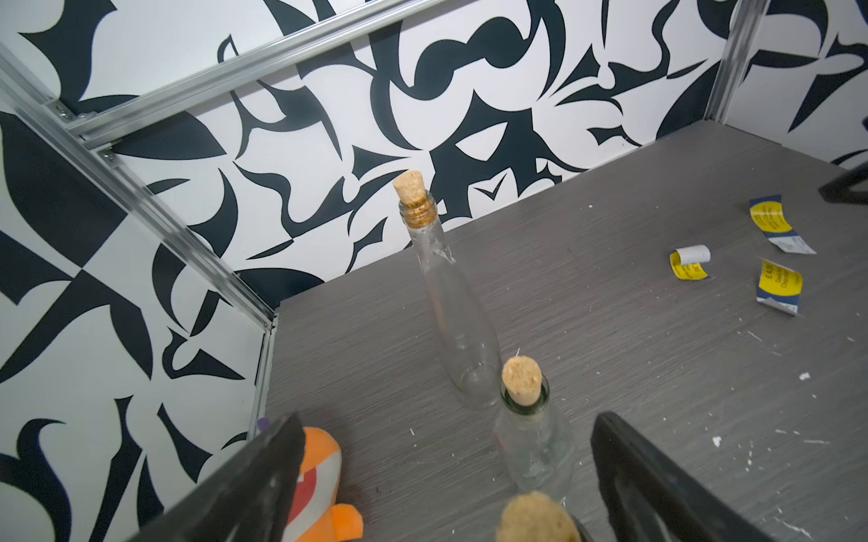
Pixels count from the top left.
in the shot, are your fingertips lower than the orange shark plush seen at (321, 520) no
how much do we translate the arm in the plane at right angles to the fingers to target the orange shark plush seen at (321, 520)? left 0.136 meters, down 0.310 meters
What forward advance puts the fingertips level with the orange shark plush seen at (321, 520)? roughly 0.118 meters
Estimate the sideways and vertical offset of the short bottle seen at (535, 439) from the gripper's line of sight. right 0.061 meters, down 0.101 meters
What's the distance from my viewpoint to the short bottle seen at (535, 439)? roughly 0.200 meters
